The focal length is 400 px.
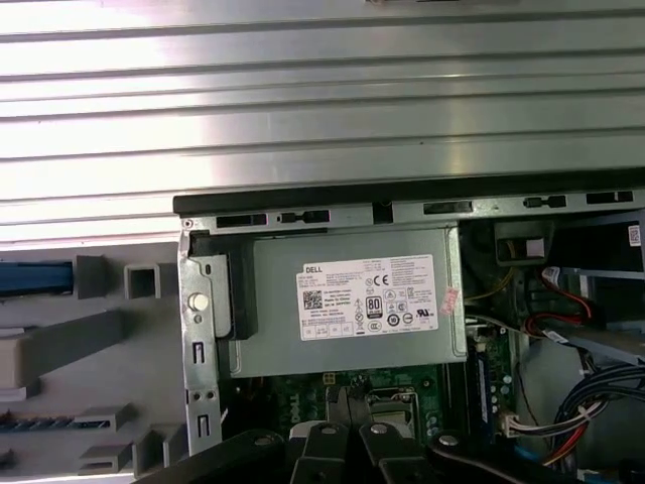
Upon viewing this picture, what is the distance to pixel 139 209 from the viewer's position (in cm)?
37.8

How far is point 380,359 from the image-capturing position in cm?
22.2

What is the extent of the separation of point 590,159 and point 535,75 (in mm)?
99

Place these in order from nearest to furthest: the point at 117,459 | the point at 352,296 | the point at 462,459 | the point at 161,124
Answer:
the point at 462,459 < the point at 352,296 < the point at 117,459 < the point at 161,124

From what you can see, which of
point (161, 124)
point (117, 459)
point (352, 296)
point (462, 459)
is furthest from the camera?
point (161, 124)

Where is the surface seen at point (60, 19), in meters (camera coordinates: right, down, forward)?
(-0.253, -0.219, 0.380)

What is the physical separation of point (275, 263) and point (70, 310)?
258mm

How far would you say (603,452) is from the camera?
0.38 metres

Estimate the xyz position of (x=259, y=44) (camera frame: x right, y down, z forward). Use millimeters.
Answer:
(-61, -195, 384)

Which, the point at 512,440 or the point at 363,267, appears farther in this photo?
the point at 512,440

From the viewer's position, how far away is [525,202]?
0.709ft

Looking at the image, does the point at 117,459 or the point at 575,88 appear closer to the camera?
the point at 117,459

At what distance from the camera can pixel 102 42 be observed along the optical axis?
0.38 m

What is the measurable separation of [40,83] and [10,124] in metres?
0.05

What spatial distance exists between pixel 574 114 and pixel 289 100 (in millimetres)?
281

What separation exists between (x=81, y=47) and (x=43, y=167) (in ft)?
0.40

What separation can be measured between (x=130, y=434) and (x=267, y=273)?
0.26 metres

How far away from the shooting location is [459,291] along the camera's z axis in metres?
0.22

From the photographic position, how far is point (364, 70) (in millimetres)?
386

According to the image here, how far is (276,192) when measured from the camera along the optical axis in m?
0.21

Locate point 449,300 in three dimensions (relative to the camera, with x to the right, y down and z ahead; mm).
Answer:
(71, 31, 224)

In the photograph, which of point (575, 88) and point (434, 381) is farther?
point (575, 88)

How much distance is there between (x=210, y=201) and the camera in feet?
0.69
